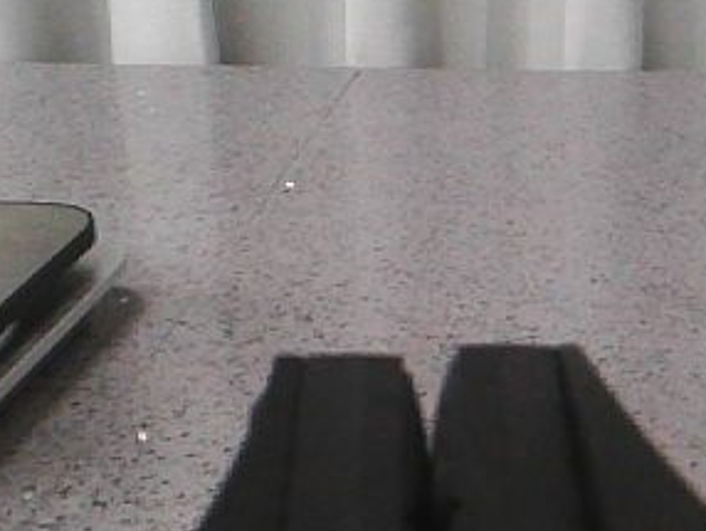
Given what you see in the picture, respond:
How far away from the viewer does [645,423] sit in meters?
0.350

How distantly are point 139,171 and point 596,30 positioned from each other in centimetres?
29.3

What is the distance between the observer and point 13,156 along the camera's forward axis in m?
0.592

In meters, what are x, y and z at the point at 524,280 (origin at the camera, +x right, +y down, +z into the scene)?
(0.062, 0.005, 0.440)

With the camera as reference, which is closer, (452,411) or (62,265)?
(452,411)

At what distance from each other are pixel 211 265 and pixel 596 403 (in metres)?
0.372

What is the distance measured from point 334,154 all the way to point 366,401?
1.584ft

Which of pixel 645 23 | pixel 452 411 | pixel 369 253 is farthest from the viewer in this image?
pixel 645 23

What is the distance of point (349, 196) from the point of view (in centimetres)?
52.5

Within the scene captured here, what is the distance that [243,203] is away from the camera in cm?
52.0

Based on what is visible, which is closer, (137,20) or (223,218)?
(223,218)

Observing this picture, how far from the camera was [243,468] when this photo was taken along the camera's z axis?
92mm

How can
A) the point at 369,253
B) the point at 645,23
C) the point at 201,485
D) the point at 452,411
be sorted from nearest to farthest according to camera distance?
the point at 452,411 < the point at 201,485 < the point at 369,253 < the point at 645,23

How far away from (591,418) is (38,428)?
0.293m

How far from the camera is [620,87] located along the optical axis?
2.197ft

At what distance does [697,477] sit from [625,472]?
25.3 centimetres

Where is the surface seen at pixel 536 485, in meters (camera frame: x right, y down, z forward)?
(0.013, 0.016, 0.090)

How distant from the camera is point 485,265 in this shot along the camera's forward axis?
453mm

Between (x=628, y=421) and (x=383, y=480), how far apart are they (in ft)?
0.066

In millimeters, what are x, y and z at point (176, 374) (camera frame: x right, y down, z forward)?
(-55, 33, 390)

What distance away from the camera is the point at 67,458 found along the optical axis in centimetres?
35.0

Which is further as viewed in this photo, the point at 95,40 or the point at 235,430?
the point at 95,40

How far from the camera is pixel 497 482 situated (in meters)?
0.090
